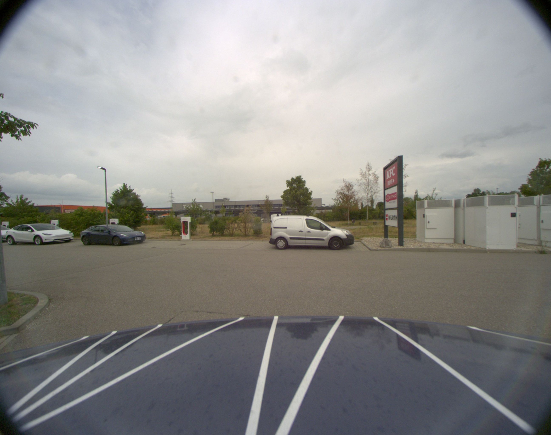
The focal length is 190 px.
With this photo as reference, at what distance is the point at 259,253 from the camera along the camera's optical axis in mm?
9646

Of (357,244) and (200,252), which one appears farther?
(357,244)

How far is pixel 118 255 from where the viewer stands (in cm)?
1004

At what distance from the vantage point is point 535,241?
883cm

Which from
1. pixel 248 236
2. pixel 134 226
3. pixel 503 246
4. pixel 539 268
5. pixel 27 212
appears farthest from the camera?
pixel 27 212

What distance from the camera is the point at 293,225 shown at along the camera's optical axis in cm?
989

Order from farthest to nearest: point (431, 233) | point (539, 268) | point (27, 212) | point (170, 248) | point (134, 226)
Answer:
point (27, 212), point (134, 226), point (170, 248), point (431, 233), point (539, 268)

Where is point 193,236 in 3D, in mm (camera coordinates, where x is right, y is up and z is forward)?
(-7459, -1493, 17302)

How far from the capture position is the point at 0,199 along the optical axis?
823 inches

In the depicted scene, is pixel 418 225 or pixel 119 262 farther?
pixel 418 225

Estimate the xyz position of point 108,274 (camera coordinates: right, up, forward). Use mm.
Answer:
(-5462, -1768, 6296)

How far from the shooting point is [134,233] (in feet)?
46.3

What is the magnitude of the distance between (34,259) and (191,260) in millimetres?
8295

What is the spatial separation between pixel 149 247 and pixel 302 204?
1256 cm

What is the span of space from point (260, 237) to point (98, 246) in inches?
452

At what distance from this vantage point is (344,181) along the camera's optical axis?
89.9 ft

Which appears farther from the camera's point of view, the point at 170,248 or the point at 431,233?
the point at 170,248

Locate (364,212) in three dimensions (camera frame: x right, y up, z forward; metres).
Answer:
(15.18, 1.30, 33.54)

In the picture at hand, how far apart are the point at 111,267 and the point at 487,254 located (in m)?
15.0

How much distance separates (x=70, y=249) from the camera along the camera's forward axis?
12.9 m

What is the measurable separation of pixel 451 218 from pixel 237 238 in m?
13.3

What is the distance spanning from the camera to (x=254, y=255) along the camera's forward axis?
29.9 feet

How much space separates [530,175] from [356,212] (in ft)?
61.1
